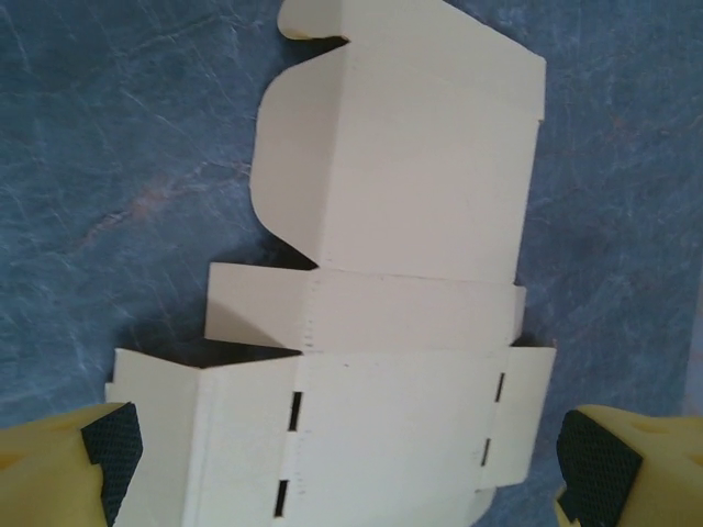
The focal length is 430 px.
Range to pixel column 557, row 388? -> The depth is 35.5 cm.
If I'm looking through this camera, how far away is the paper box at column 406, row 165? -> I'd estimate 21.5 cm.
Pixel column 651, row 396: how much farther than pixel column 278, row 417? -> Approximately 25.5 cm.
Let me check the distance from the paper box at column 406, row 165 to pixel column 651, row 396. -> They're about 41.8 cm apart.
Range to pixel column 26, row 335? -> 16.4 cm from the camera.
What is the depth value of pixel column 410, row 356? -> Approximately 23.1 cm.
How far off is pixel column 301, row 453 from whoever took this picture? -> 20.6 cm, roughly.
